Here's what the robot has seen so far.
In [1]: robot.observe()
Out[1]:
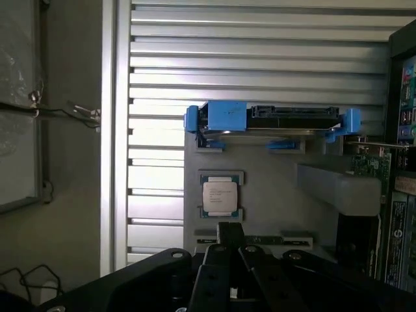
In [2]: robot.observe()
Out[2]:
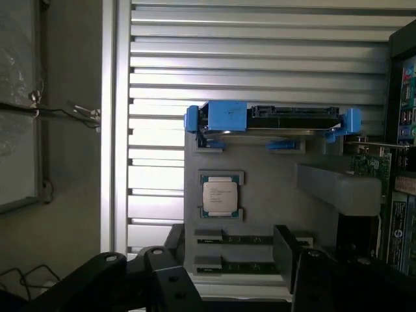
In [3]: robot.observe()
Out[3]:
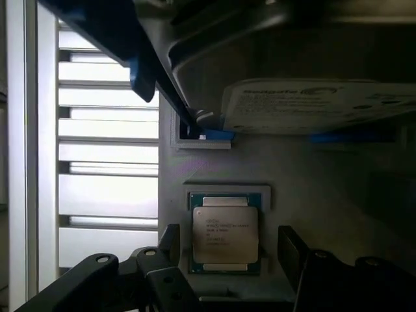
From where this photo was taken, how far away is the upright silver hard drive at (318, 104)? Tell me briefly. Close to 73 millimetres.
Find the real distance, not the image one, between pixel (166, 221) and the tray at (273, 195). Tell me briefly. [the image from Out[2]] Roughly 144 millimetres.
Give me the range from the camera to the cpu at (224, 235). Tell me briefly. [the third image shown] The cpu at (224, 235) sits about 164 millimetres away.
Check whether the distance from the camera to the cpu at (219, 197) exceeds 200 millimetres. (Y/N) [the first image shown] Y
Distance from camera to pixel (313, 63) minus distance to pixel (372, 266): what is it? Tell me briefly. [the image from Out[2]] The gap is 235 millimetres.
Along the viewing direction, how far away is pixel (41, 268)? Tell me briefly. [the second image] 1212 millimetres.
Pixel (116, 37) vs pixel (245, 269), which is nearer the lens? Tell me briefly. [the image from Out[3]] pixel (116, 37)
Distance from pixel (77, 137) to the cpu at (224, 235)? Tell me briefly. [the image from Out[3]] 127 millimetres or so.
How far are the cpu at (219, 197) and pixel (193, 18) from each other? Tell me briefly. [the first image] They're about 231 millimetres apart.
